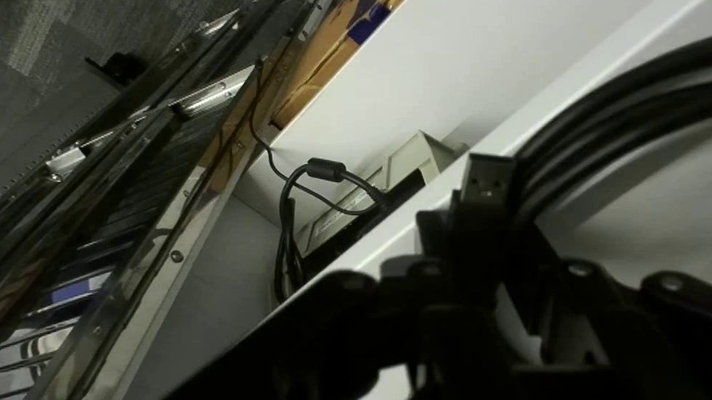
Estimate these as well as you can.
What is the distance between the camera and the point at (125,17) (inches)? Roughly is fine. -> 60 in.
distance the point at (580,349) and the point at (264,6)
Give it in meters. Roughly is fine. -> 1.26 m.
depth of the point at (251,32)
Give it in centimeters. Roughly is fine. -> 110 cm.
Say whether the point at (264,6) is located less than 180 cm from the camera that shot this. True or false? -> True.
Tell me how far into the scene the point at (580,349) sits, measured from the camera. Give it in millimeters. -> 111 mm.
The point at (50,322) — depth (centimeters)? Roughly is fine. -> 43 cm.
